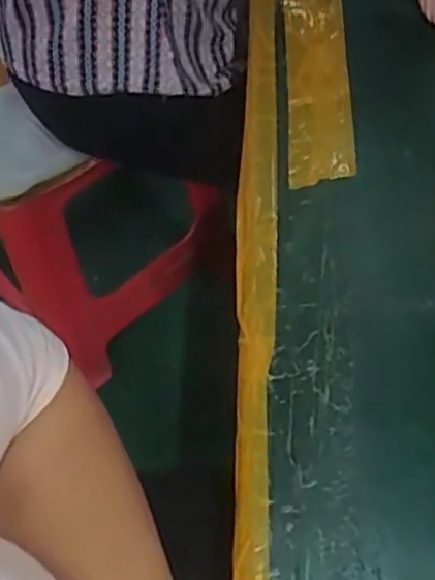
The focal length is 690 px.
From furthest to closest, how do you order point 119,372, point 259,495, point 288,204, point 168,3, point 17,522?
1. point 119,372
2. point 168,3
3. point 288,204
4. point 259,495
5. point 17,522

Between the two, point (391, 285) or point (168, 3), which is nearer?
point (391, 285)

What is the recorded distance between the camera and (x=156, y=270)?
3.340 feet

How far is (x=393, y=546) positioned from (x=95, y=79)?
18.65 inches

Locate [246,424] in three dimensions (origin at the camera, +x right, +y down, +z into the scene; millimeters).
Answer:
(16, 74, 384)

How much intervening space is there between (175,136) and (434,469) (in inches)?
19.80

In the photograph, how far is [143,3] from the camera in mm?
595

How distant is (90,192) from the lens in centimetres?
106.9

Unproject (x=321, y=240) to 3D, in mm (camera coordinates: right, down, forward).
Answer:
(66, -31, 430)

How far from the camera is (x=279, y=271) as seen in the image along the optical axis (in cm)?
42.0

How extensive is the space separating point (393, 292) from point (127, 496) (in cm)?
18.9

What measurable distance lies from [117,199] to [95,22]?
0.506 m

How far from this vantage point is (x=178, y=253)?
1.013m

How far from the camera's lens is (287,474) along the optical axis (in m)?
0.366

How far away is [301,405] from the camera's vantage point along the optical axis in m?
0.383

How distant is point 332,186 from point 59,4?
0.305 metres

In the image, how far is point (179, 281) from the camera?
102.8cm

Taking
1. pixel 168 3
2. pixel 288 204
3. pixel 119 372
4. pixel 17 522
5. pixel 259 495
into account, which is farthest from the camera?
pixel 119 372

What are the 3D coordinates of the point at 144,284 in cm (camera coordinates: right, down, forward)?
(-10.7, -0.8, 102.7)

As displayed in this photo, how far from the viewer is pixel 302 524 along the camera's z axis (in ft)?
1.166

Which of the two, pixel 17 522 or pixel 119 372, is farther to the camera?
pixel 119 372

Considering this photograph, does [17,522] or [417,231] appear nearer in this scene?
[17,522]

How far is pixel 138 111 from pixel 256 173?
10.92 inches
